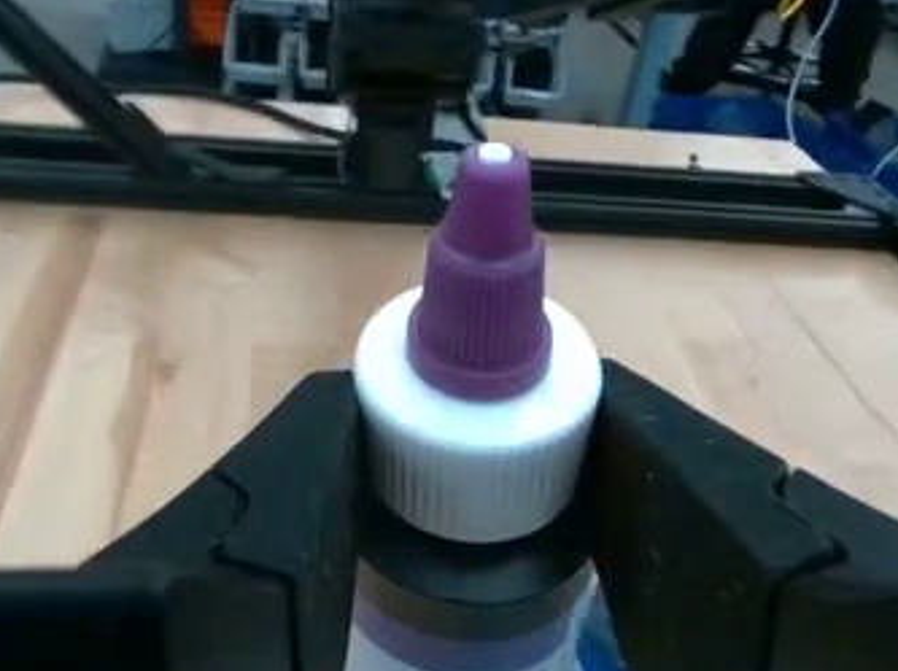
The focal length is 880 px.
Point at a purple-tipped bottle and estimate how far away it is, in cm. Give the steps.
Position in the image: (478, 365)
Edges: (368, 432), (587, 438)
Size in the image = sqrt((587 - 368)**2 + (438 - 432)**2) = 219 px
Physical size ~ 2.3 cm
Distance from the camera = focal length * physical size / size in the image = 880 * 2.3 / 219 = 9.2 cm
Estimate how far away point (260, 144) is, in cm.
60.0
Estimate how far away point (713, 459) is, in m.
0.077
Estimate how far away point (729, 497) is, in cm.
7.0
